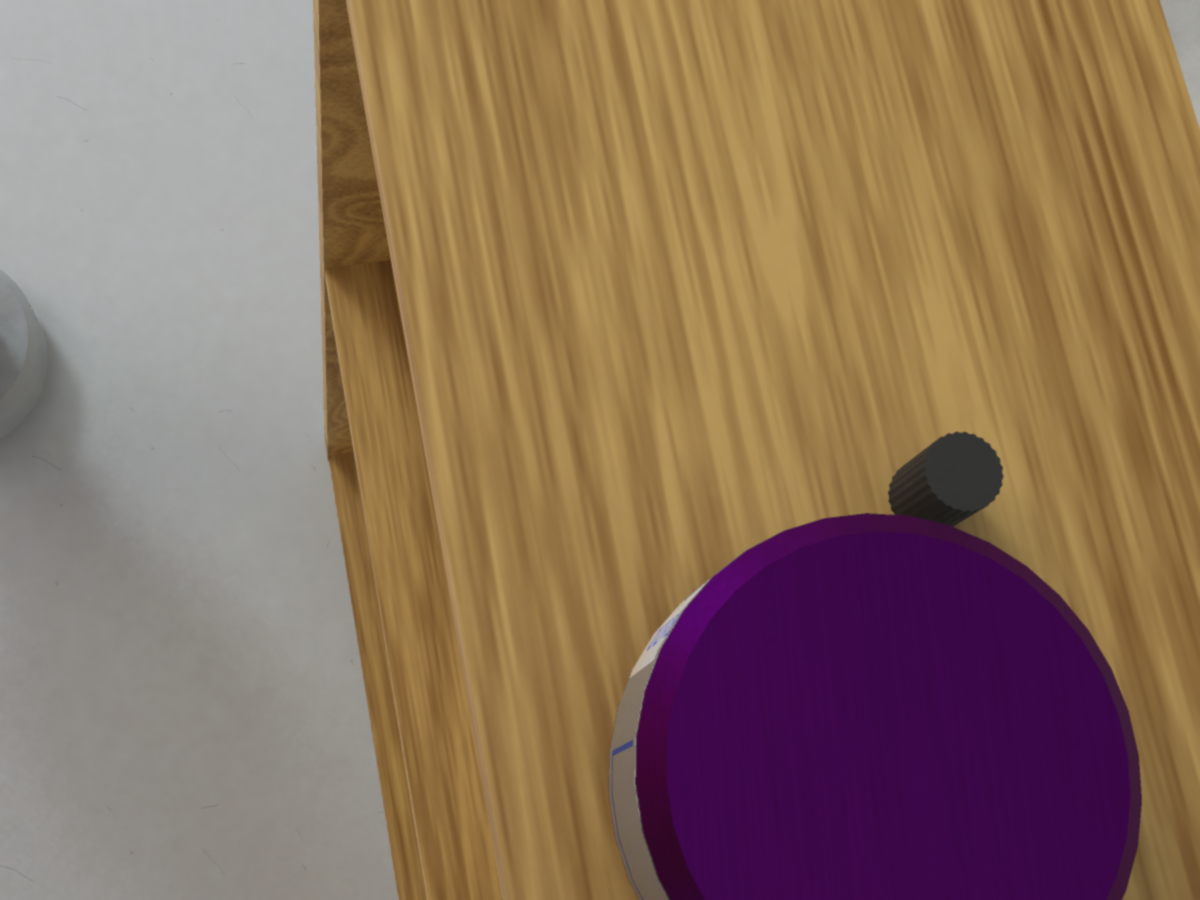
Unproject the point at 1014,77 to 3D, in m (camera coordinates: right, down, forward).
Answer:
(0.087, -0.078, 0.333)

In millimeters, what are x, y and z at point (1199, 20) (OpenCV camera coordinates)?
(350, -251, 930)

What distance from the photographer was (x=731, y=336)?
0.307 meters

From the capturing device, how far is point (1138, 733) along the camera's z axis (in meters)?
0.298

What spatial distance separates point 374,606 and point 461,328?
50.3 cm

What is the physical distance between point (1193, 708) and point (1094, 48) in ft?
0.457

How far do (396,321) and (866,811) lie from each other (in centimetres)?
34.6

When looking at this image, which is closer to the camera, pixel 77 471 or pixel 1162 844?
pixel 1162 844

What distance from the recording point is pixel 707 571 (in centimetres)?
29.3

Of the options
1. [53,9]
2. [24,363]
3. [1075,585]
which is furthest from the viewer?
[53,9]

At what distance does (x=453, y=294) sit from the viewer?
0.300 m

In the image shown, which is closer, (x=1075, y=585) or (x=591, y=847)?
(x=591, y=847)

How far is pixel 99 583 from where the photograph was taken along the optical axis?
0.777 meters

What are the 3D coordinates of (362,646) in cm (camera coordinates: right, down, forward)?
(-11.6, 9.6, 77.8)

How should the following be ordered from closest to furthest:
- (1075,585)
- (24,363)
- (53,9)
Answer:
(1075,585) < (24,363) < (53,9)

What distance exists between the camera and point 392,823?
75.7 cm

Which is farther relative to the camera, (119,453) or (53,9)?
(53,9)

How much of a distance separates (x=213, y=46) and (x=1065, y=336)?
65.2 cm

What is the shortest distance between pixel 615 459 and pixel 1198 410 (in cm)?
11.9

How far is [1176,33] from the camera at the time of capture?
3.036 ft

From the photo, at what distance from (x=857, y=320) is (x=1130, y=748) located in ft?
0.318

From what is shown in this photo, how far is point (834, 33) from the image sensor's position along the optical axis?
329 mm

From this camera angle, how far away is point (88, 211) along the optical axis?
2.710 ft
